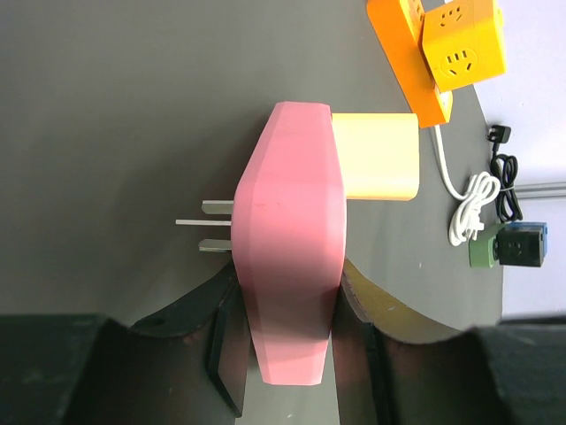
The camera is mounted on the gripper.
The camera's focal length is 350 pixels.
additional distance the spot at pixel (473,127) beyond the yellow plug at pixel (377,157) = 0.45 meters.
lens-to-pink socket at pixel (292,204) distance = 0.09 meters.
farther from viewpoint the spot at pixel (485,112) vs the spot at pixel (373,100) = The spot at pixel (485,112).
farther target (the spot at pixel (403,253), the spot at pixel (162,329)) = The spot at pixel (403,253).
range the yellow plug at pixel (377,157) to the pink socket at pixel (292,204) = 0.09 meters.
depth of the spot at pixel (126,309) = 0.14 meters.
